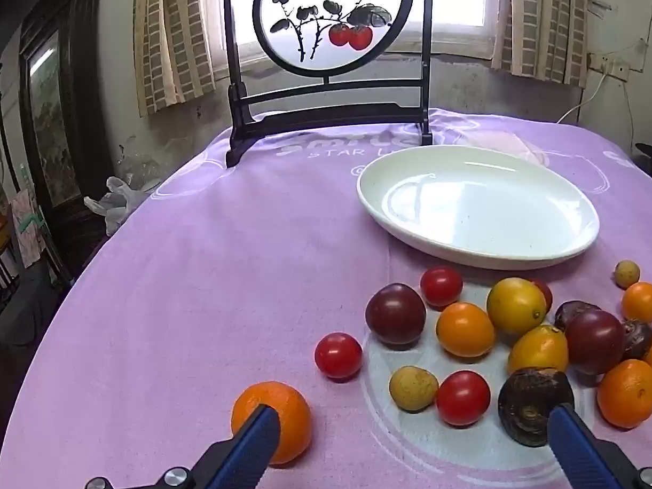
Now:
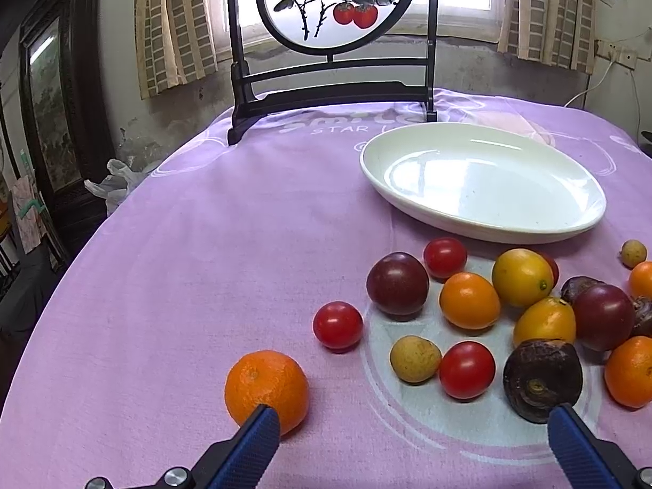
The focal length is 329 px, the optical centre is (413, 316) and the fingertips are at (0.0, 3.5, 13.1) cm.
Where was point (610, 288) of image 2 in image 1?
[602, 313]
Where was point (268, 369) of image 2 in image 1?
[273, 401]
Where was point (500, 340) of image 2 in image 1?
[494, 367]
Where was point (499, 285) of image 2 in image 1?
[494, 314]
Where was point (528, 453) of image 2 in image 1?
[522, 475]
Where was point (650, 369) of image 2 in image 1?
[641, 390]
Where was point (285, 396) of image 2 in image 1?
[289, 426]
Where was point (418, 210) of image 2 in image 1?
[414, 238]
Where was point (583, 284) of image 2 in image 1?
[576, 309]
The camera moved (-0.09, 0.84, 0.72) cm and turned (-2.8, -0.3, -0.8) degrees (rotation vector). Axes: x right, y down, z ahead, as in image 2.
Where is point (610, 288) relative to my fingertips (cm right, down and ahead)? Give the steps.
Match in image 1: (602, 313)
Lens distortion: too large to triangulate
Depth by eye ≈ 17.3 cm
Right of the camera ≈ 12.0 cm
Down from the camera ≈ -1.7 cm
Offset = (right, down, depth) - fingertips = (12.0, -1.7, 17.3) - (0.0, 3.5, 13.1) = (12.0, -5.2, 4.2) cm
Is that point where the fingertips would close? no
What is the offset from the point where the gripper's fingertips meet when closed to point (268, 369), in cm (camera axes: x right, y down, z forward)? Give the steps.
Match in image 1: (273, 401)
Lens distortion: too large to triangulate
Depth by eye ≈ 14.8 cm
Right of the camera ≈ -7.1 cm
Down from the camera ≈ 2.6 cm
Offset = (right, down, depth) - fingertips = (-7.1, 2.6, 14.8) - (0.0, 3.5, 13.1) = (-7.1, -0.9, 1.7) cm
Is that point where the fingertips would close? no
